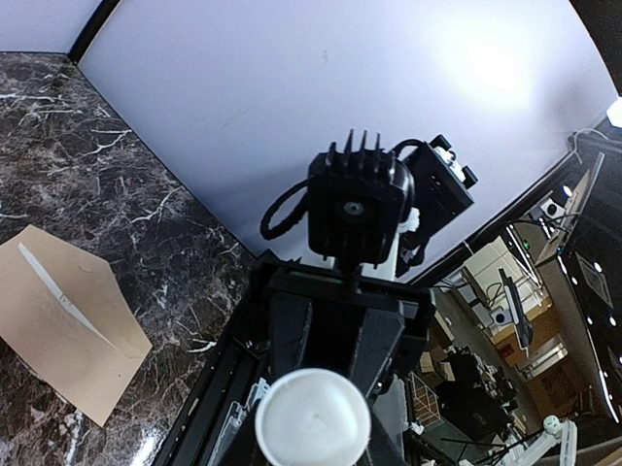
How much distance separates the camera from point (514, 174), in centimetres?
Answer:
In camera coordinates, point (514, 174) has a depth of 62.3 centimetres.
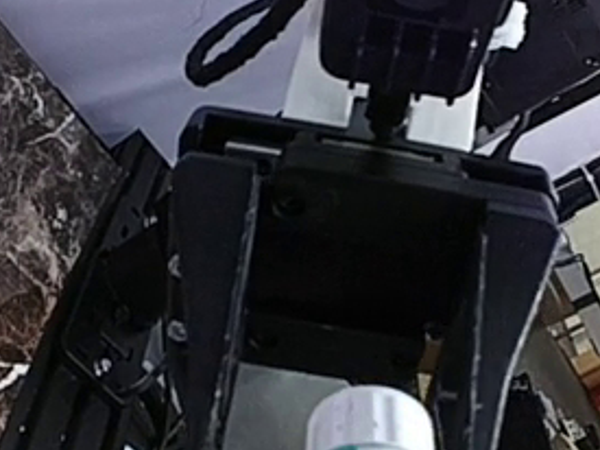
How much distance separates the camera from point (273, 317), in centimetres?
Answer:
In camera coordinates, point (273, 317) has a depth of 20.8 centimetres.
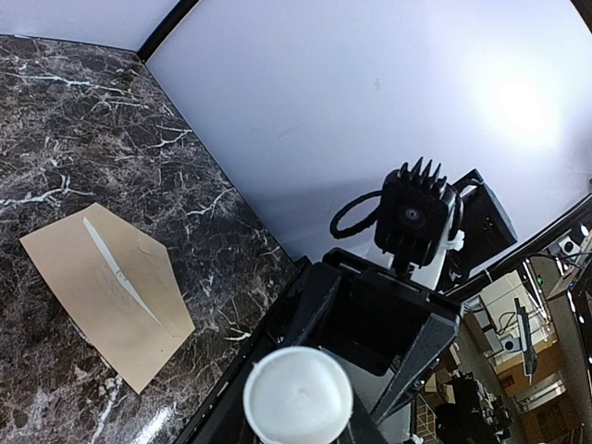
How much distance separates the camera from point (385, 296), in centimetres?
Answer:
In camera coordinates, point (385, 296) has a depth of 18.3 centimetres.
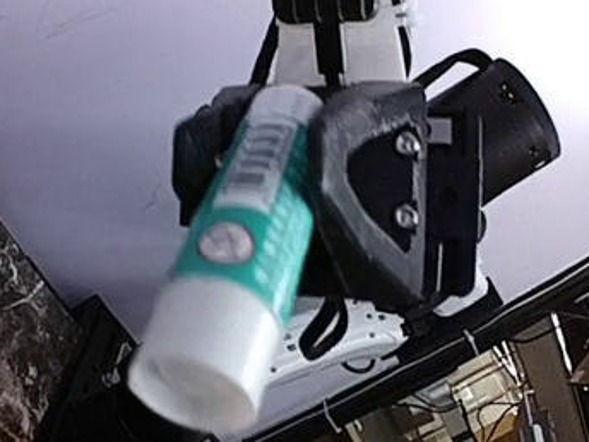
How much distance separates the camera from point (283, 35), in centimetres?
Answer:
In camera coordinates, point (283, 35) has a depth of 19.7 centimetres.
